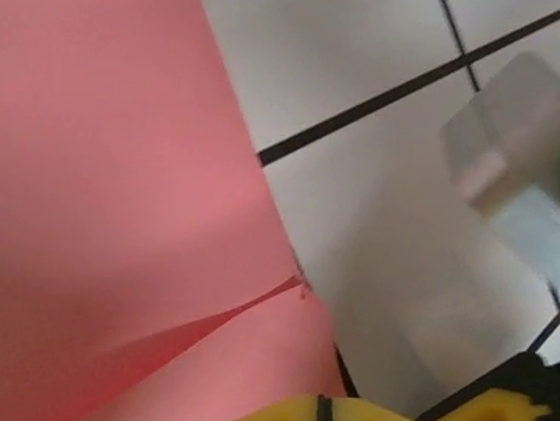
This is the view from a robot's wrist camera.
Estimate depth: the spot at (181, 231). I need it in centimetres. 13.8 cm
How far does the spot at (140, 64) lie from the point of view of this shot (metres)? 0.137 m
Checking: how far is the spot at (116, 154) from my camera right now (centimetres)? 13.2 cm
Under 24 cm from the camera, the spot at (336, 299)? yes
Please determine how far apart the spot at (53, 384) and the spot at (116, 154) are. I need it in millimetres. 48 mm
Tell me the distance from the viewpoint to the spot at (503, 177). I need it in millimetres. 86 mm
